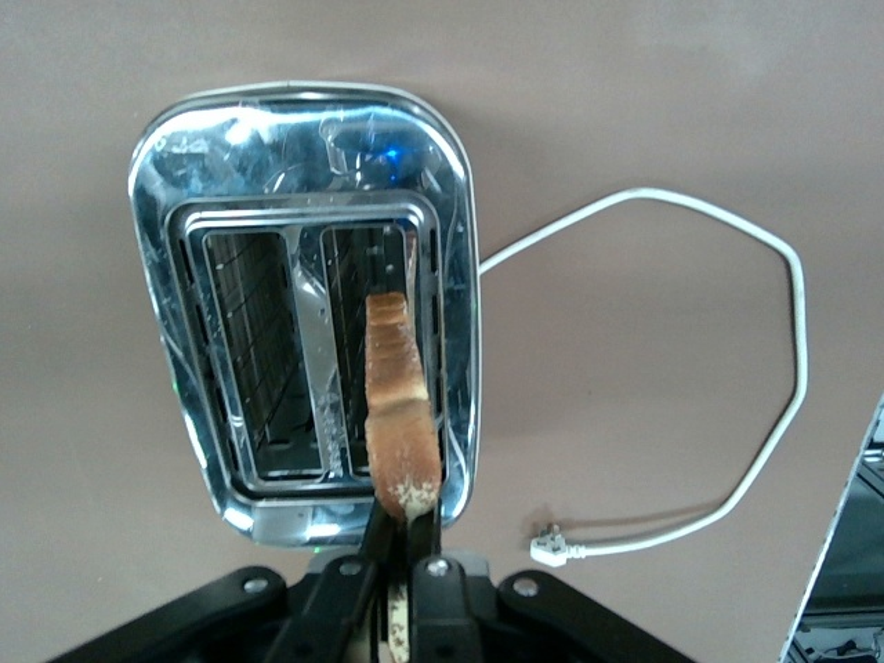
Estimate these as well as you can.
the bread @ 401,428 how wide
Close to 1.7cm.
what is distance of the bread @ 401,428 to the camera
Somewhere near 14.4cm.
